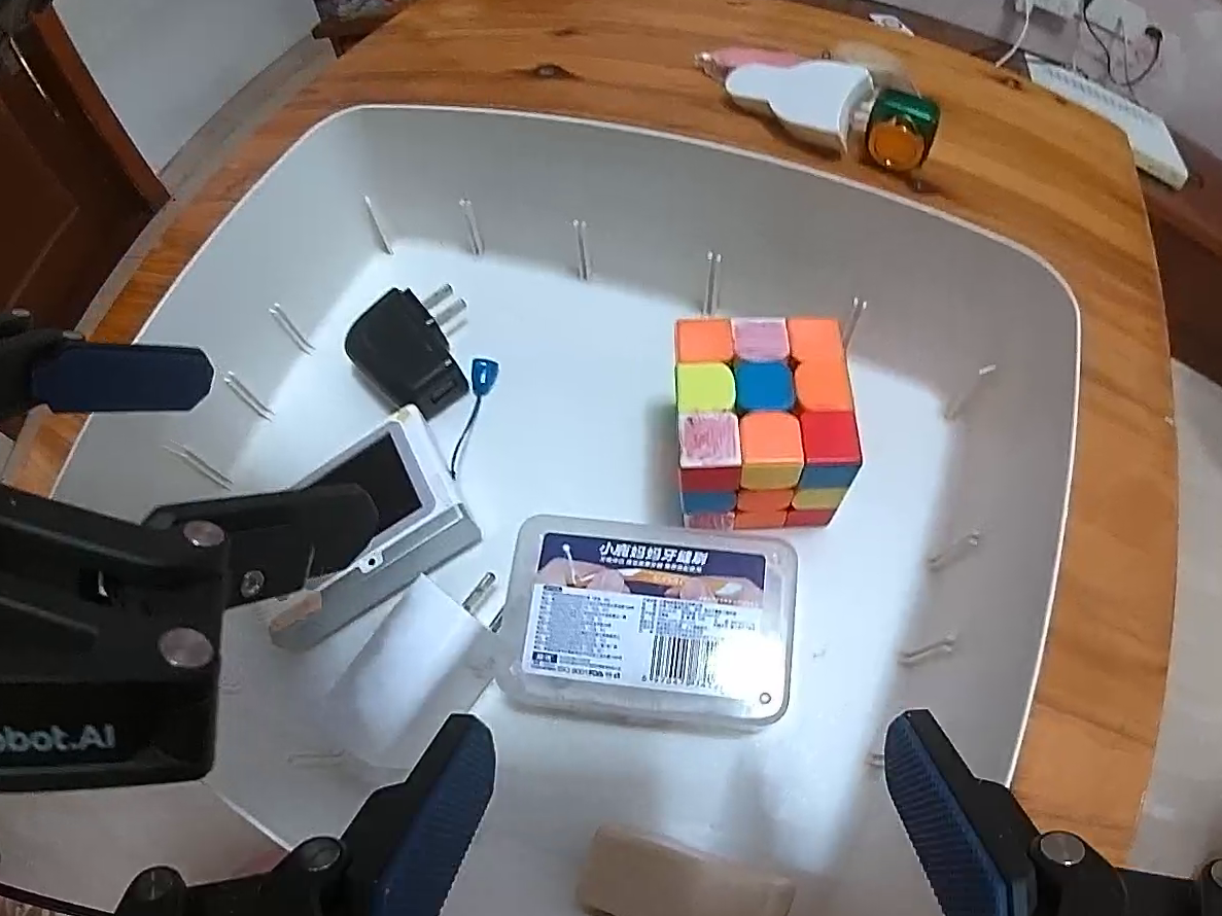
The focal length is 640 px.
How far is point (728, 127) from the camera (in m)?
0.300
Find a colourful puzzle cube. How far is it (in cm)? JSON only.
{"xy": [765, 394], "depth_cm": 18.1}
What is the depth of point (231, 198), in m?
0.293
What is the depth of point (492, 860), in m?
0.176
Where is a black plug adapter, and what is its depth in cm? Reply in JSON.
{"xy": [399, 348], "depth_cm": 22.2}
